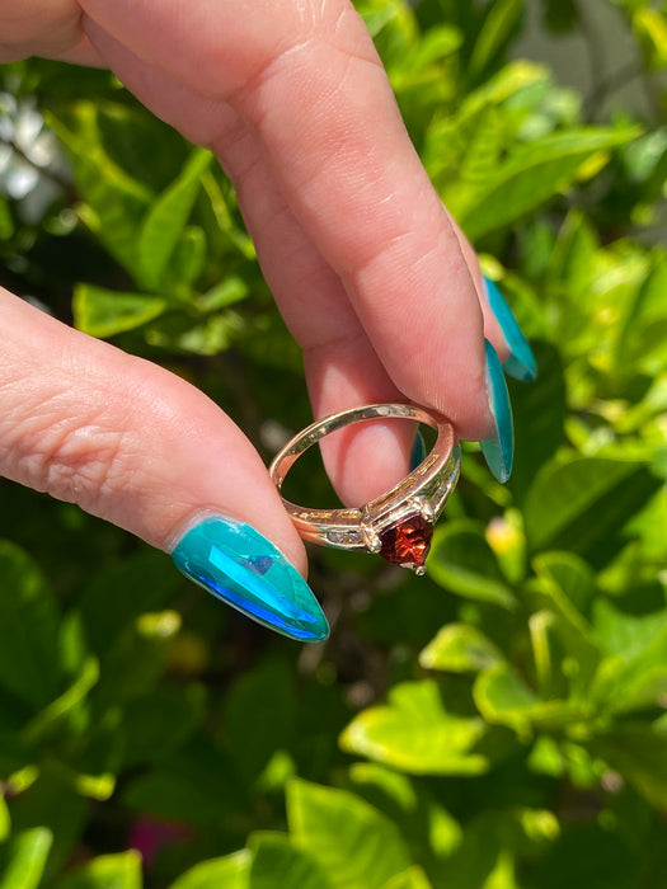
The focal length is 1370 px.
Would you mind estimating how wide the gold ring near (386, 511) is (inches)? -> 0.8 inches
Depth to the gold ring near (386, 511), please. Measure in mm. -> 155 millimetres
